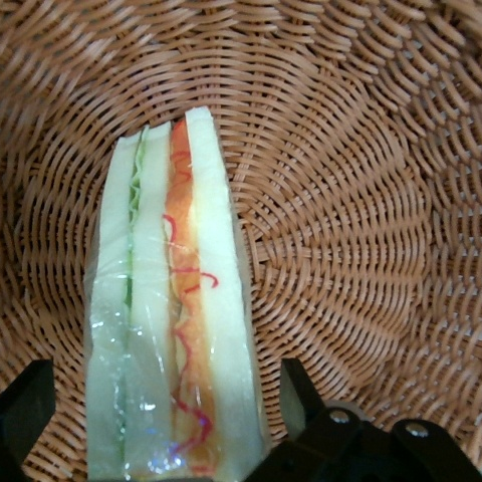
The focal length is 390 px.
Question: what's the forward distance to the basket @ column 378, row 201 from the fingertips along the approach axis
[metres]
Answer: 0.043 metres

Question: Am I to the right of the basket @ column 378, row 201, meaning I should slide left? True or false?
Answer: false

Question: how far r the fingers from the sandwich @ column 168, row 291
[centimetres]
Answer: 5.5 centimetres

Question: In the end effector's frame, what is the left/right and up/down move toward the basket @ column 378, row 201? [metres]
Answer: right by 0.092 metres, up by 0.069 metres

